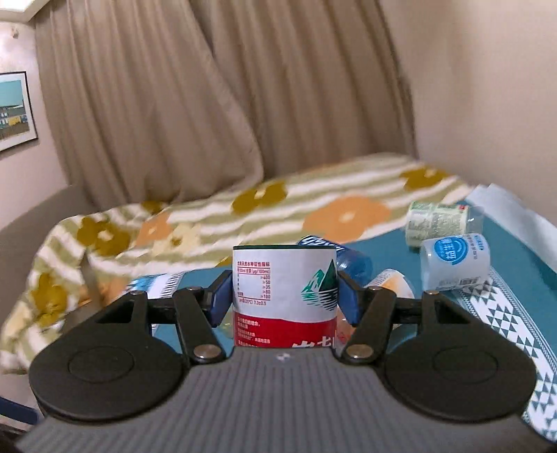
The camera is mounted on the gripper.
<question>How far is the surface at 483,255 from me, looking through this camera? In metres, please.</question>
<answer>About 0.205m.</answer>
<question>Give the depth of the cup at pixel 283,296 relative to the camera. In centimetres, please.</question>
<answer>About 11.0cm.</answer>
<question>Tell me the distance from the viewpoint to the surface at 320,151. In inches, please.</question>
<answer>About 56.2in.</answer>
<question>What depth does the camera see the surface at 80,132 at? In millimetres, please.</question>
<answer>About 1237mm.</answer>
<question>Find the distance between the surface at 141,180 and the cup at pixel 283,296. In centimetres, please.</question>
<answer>About 161.1cm.</answer>
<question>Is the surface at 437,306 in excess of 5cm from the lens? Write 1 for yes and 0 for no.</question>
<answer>1</answer>
